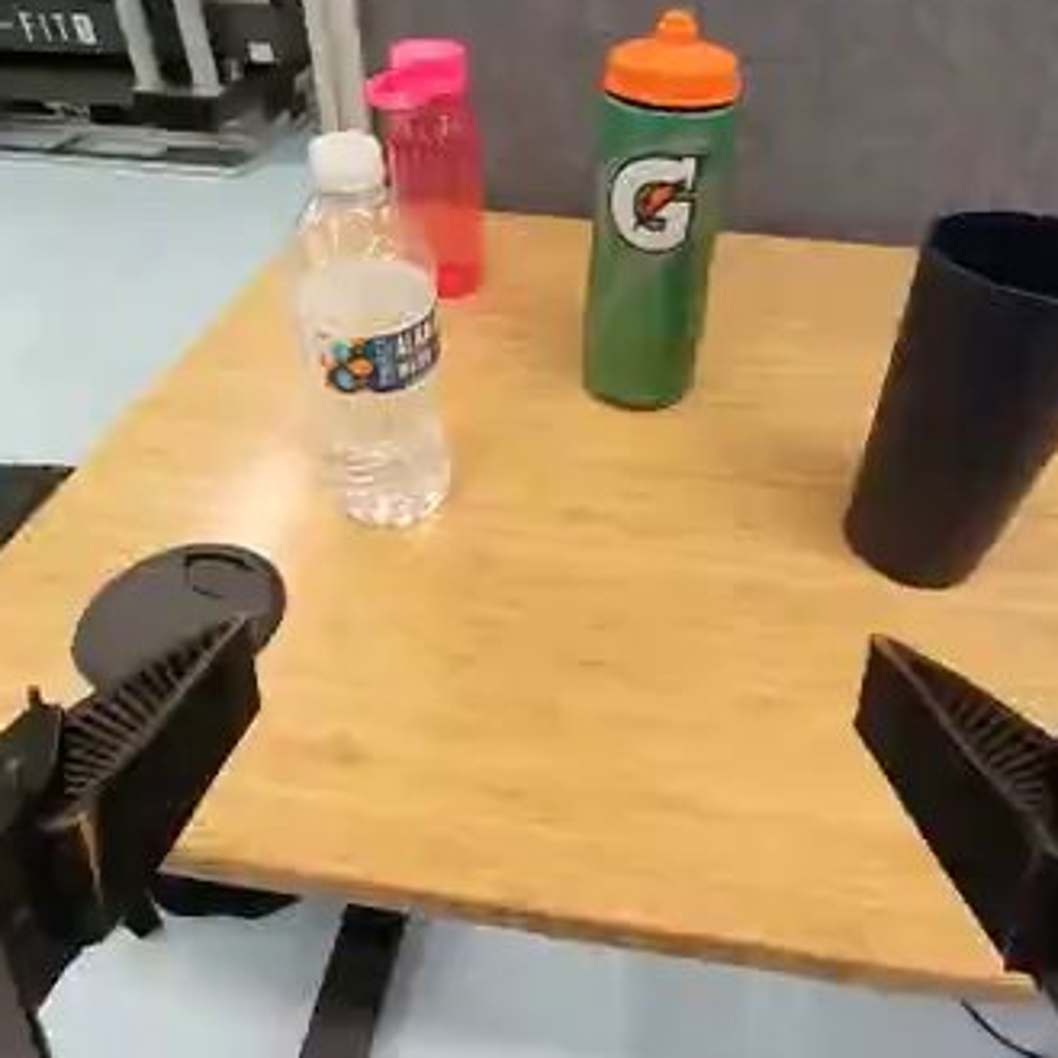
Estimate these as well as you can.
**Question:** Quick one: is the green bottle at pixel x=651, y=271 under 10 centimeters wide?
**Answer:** yes

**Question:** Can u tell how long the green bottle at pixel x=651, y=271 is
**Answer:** About 21.9 centimeters, I think.

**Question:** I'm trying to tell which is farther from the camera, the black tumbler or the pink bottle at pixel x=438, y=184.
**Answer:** The pink bottle, by depth.

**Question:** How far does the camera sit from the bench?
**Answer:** I'd say 31.8 centimeters.

